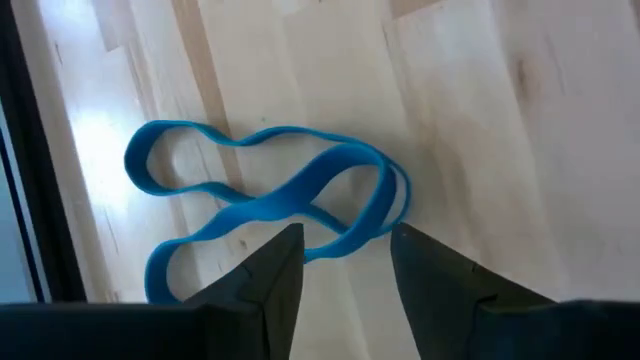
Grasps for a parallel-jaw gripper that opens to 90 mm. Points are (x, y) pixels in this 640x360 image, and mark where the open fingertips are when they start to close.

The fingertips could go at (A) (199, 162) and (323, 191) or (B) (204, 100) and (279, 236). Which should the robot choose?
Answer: B

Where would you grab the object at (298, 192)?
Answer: [[210, 94], [284, 249]]

